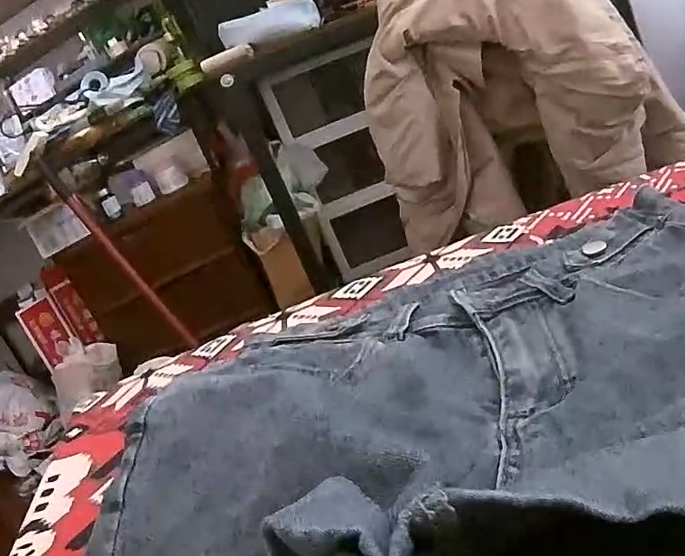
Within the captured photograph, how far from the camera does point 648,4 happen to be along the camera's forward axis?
1.44 meters

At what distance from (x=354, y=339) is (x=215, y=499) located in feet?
0.53

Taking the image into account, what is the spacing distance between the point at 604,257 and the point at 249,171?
1457 mm

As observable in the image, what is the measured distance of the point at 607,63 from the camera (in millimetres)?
987

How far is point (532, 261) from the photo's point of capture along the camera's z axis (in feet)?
1.51

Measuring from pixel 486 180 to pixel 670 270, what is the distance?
853 millimetres

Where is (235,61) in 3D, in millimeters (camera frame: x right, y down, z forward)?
(-248, -504, 1488)

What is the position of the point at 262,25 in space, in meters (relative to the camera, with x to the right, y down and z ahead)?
(-0.189, -0.591, 1.481)

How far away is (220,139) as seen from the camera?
5.888ft

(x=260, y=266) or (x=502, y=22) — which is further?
(x=260, y=266)

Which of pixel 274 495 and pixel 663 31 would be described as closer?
pixel 274 495

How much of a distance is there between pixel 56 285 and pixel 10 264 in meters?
0.40

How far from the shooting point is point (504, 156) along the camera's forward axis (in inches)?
48.22

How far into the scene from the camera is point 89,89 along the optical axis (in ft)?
5.75

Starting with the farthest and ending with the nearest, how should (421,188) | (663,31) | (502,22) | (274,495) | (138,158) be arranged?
(138,158) > (663,31) > (421,188) > (502,22) > (274,495)

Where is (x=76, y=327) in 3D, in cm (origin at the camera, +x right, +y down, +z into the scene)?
(-77.8, 12.0, 185.7)

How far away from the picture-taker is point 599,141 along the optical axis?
1074 millimetres

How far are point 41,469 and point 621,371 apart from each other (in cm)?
172.1

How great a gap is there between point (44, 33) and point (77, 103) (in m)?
0.33

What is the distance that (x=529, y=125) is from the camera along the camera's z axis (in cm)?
116.6

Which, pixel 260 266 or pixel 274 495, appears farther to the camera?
pixel 260 266

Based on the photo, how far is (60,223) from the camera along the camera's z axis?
172.1cm

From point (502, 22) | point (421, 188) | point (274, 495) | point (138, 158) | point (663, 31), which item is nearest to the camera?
point (274, 495)
